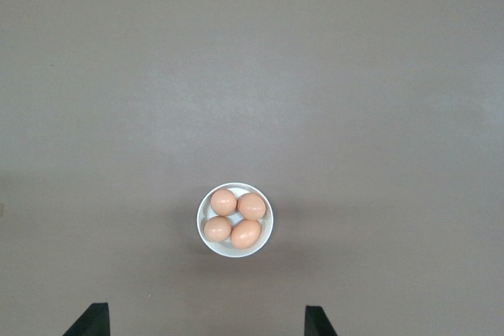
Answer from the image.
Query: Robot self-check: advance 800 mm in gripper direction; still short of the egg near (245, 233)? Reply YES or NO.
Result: NO
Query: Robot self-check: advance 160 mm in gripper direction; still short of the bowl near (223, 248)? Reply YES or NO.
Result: YES
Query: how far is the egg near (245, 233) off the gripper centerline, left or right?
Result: To line the gripper up with the egg near (245, 233), it needs to move 0.035 m to the right.
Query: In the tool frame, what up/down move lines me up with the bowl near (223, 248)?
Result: The TCP, moving up or down in the gripper's frame to center on the bowl near (223, 248), needs to go 0.073 m down.
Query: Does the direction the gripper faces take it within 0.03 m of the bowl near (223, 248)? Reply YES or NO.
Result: NO
